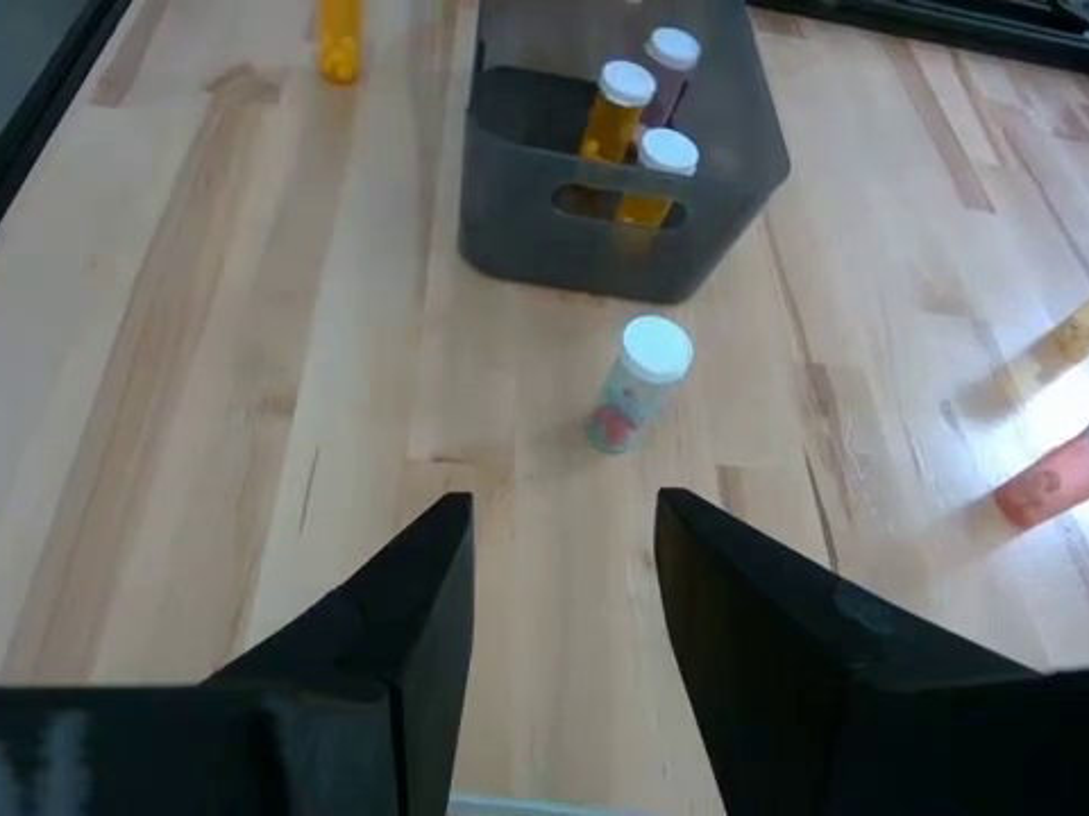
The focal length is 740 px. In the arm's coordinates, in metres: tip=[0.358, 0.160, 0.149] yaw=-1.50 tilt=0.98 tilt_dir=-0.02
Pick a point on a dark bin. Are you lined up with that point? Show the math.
Dark bin: pixel (547, 46)
Going straight down, the gripper lands at: (479, 740)
Offset right in the image ≈ 0.029 m
Offset up in the image ≈ 0.383 m
Image right, in the arm's axes = (cos(yaw), sin(yaw)) = (cos(-1.50), sin(-1.50)) = (0.071, -0.997)
Image up, in the arm's axes = (-sin(yaw), cos(yaw)) = (0.997, 0.071)
Move = offset right × image right + offset up × image up = 0.029 × (0.071, -0.997) + 0.383 × (0.997, 0.071) = (0.384, -0.002) m
New position = tip + move = (0.358, 0.160) + (0.384, -0.002) = (0.742, 0.158) m
Distance to move = √(0.384² + (-0.002)²) = 0.384 m
Lined up (within 0.02 m)? 0.384 ≥ 0.02, so no
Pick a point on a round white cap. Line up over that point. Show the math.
Round white cap: pixel (654, 338)
Going straight down, the gripper lands at: (479, 740)
Offset right in the image ≈ 0.054 m
Offset up in the image ≈ 0.124 m
Image right, in the arm's axes = (cos(yaw), sin(yaw)) = (cos(-1.50), sin(-1.50)) = (0.071, -0.997)
Image up, in the arm's axes = (-sin(yaw), cos(yaw)) = (0.997, 0.071)
Move = offset right × image right + offset up × image up = 0.054 × (0.071, -0.997) + 0.124 × (0.997, 0.071) = (0.127, -0.045) m
New position = tip + move = (0.358, 0.160) + (0.127, -0.045) = (0.485, 0.115) m
Distance to move = √(0.127² + (-0.045)²) = 0.135 m
Lined up before the move (within 0.02 m)? 0.135 ≥ 0.02, so no
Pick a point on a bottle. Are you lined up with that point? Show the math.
Bottle: pixel (668, 155)
Going straight down, the gripper lands at: (479, 740)
Offset right in the image ≈ 0.070 m
Offset up in the image ≈ 0.227 m
Image right, in the arm's axes = (cos(yaw), sin(yaw)) = (cos(-1.50), sin(-1.50)) = (0.071, -0.997)
Image up, in the arm's axes = (-sin(yaw), cos(yaw)) = (0.997, 0.071)
Move = offset right × image right + offset up × image up = 0.070 × (0.071, -0.997) + 0.227 × (0.997, 0.071) = (0.231, -0.054) m
New position = tip + move = (0.358, 0.160) + (0.231, -0.054) = (0.589, 0.106) m
Distance to move = √(0.231² + (-0.054)²) = 0.237 m
Lined up (within 0.02 m)? 0.237 ≥ 0.02, so no
